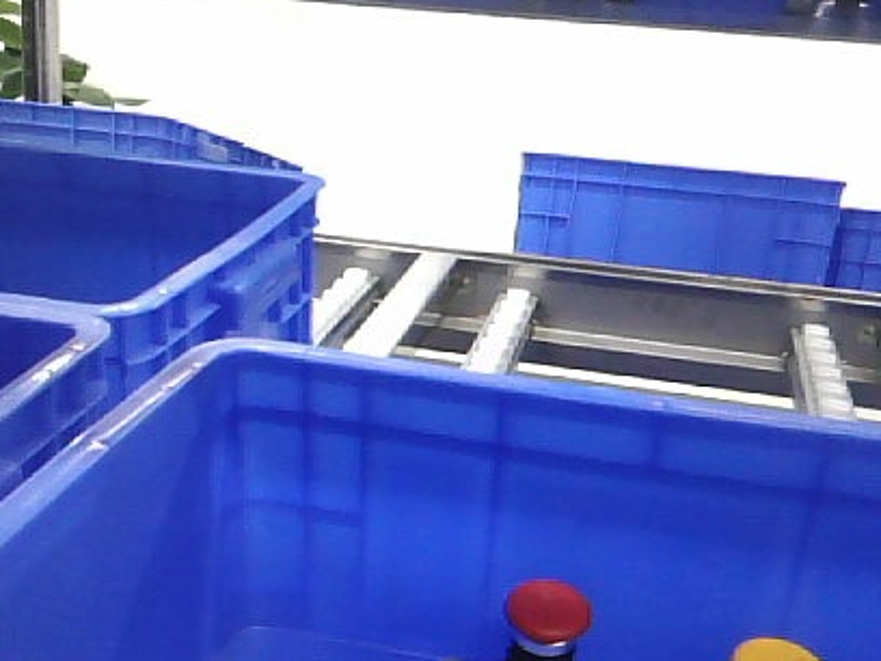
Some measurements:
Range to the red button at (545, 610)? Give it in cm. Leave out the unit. 45.1
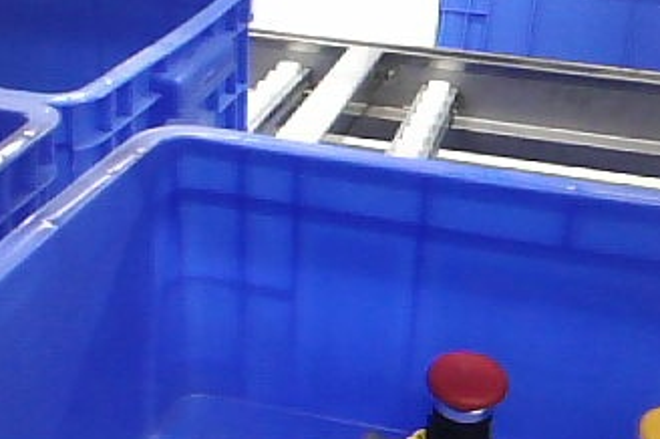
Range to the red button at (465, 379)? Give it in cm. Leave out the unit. 45.1
